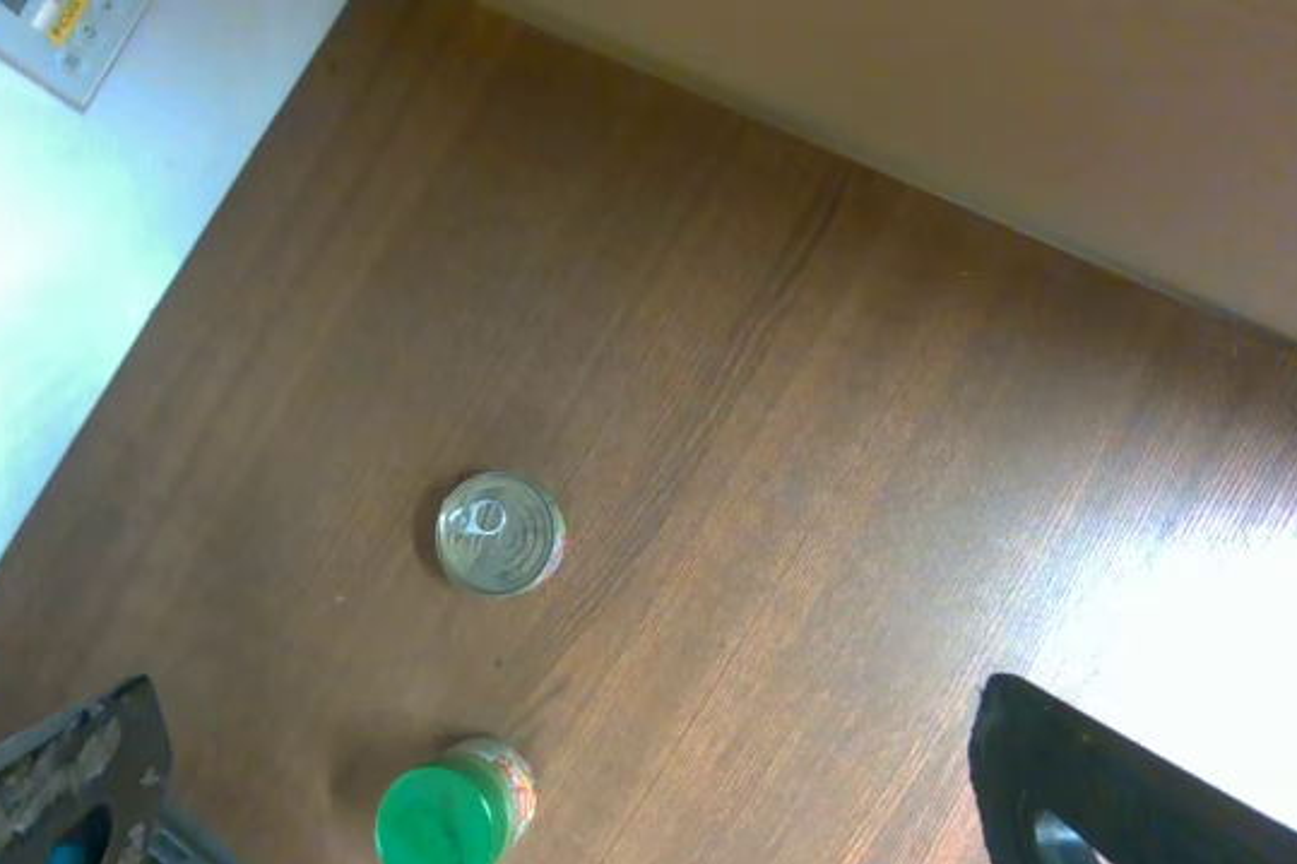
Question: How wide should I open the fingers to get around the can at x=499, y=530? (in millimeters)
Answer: Roughly 79 mm.

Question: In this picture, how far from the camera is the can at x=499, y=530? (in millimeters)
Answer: I'd estimate 475 mm.

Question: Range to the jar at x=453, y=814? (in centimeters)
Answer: It's 39.9 cm away.

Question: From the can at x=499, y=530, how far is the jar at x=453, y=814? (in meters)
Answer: About 0.157 m, straight-line.

